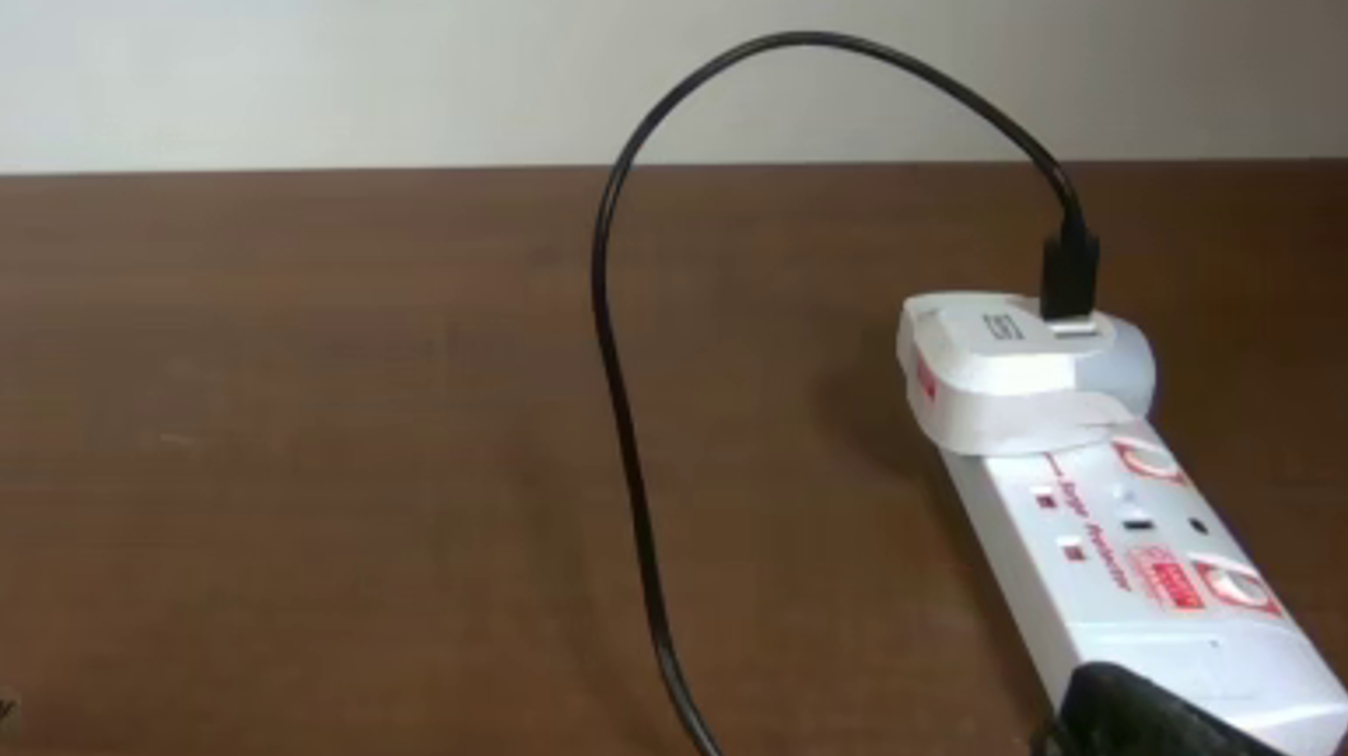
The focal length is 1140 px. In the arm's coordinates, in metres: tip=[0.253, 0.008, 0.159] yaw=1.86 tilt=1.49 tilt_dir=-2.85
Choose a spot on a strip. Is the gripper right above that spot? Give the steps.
Strip: at (1122, 547)
Where the gripper would land: below the picture
Offset right in the picture ≈ 0.166 m
Offset up in the picture ≈ 0.181 m
Picture right, in the arm's axes = (cos(yaw), sin(yaw)) = (cos(1.86), sin(1.86)) = (-0.285, 0.958)
Picture up, in the arm's axes = (-sin(yaw), cos(yaw)) = (-0.958, -0.285)
Move = offset right * picture right + offset up * picture up = 0.166 * (-0.285, 0.958) + 0.181 * (-0.958, -0.285) = (-0.221, 0.107) m
New position = tip + move = (0.253, 0.008) + (-0.221, 0.107) = (0.032, 0.115) m
Distance to move = sqrt((-0.221)^2 + 0.107^2) = 0.246 m
Lined up (within 0.02 m)? 0.246 >= 0.02, so no
